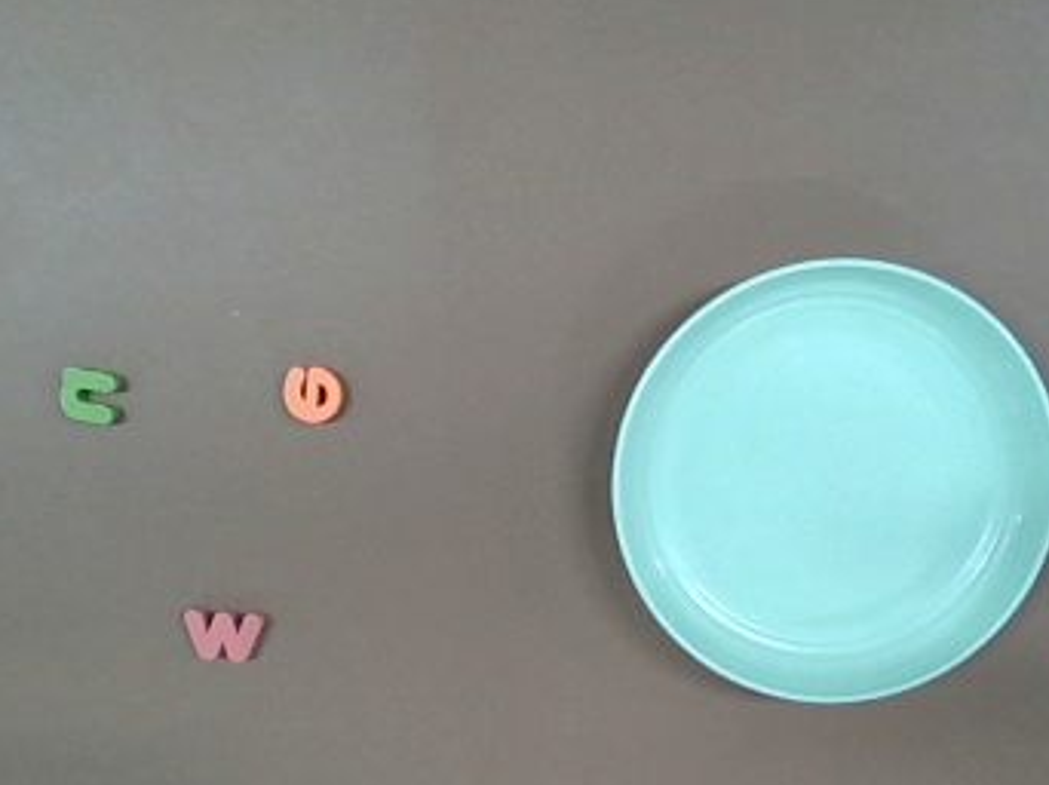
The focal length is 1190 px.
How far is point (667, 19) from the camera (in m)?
0.51
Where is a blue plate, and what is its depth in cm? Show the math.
Location: (835, 455)
Edge pixels: (837, 262), (837, 700)
Size in pixels = 700 - 262 = 438 px
Physical size ≈ 19.6 cm
Distance = focal length × physical size / size in pixels = 1190 × 19.6 / 438 = 53.3 cm
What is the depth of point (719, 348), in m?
0.52
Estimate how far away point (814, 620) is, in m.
0.55
